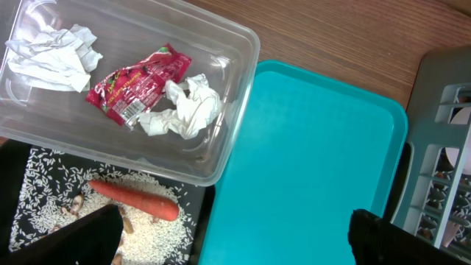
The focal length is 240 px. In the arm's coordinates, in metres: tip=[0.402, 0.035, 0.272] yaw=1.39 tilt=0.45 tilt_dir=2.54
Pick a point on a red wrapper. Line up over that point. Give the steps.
Red wrapper: pixel (128, 93)
Where the gripper would land: (200, 145)
Error right in the image ~ -0.099 m
Error up in the image ~ 0.074 m
Image right, in the arm's axes = (cos(yaw), sin(yaw)) = (cos(1.39), sin(1.39)) = (0.180, 0.984)
Image up, in the arm's axes = (-sin(yaw), cos(yaw)) = (-0.984, 0.180)
Move = error right * image right + error up * image up = -0.099 * (0.180, 0.984) + 0.074 * (-0.984, 0.180) = (-0.091, -0.084) m
Goal = tip + move = (0.402, 0.035) + (-0.091, -0.084) = (0.311, -0.049) m
Distance to move = sqrt((-0.091)**2 + (-0.084)**2) = 0.124 m
Already lined up (within 0.02 m)? 0.124 >= 0.02, so no
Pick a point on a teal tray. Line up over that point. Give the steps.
Teal tray: pixel (311, 165)
Where the gripper would land: (200, 145)
Error right in the image ~ 0.183 m
Error up in the image ~ -0.036 m
Image right, in the arm's axes = (cos(yaw), sin(yaw)) = (cos(1.39), sin(1.39)) = (0.180, 0.984)
Image up, in the arm's axes = (-sin(yaw), cos(yaw)) = (-0.984, 0.180)
Move = error right * image right + error up * image up = 0.183 * (0.180, 0.984) + (-0.036) * (-0.984, 0.180) = (0.068, 0.174) m
Goal = tip + move = (0.402, 0.035) + (0.068, 0.174) = (0.470, 0.209) m
Distance to move = sqrt(0.068**2 + 0.174**2) = 0.187 m
Already lined up (within 0.02 m)? 0.187 >= 0.02, so no
